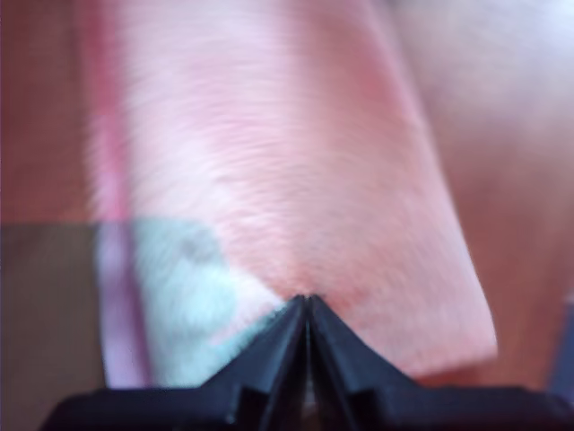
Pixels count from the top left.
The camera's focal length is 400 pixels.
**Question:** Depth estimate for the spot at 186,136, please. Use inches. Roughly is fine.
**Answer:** 6 in

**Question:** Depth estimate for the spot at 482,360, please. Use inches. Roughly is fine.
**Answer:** 6 in

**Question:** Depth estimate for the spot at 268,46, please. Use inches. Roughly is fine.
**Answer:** 6 in

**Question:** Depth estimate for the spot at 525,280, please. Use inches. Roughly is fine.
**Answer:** 6 in

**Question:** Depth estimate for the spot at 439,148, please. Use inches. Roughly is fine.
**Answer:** 7 in

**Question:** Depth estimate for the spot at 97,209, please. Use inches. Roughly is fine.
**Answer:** 5 in

